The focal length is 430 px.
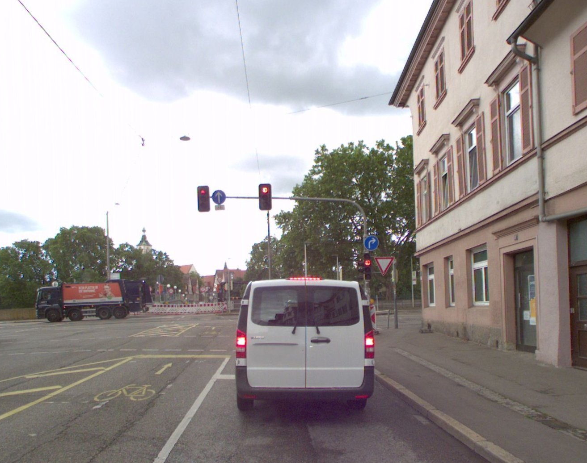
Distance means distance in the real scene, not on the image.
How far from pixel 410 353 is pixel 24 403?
910 centimetres

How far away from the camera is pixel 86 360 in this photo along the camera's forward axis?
10608 millimetres

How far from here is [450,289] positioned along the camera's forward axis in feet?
53.2

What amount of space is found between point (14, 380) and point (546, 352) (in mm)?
11144

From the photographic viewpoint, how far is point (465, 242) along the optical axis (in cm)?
1436

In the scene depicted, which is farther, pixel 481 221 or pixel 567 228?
pixel 481 221

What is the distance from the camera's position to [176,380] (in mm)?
8098

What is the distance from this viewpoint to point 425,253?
18685mm

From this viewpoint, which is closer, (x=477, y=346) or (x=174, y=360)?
(x=174, y=360)

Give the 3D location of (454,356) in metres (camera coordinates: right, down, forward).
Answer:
(4.09, 3.16, 10.85)

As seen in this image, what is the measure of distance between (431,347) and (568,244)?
15.9ft

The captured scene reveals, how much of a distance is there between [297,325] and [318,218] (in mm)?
37059

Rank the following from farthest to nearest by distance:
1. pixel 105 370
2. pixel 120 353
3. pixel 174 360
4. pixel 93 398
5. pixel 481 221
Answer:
pixel 481 221
pixel 120 353
pixel 174 360
pixel 105 370
pixel 93 398

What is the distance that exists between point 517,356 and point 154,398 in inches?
328

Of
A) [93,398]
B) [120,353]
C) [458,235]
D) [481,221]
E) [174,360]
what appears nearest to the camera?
[93,398]

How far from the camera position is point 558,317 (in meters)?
9.10

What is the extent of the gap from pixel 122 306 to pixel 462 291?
32.5 m

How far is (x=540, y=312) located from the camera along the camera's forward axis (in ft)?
31.8

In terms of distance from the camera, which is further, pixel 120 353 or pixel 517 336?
pixel 120 353

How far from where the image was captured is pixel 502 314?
1148 centimetres

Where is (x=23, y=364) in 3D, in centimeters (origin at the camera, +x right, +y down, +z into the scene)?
(-691, 334, 1040)

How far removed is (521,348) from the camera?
35.9 ft

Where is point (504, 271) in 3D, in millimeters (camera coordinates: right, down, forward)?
(5500, 1086, 11552)
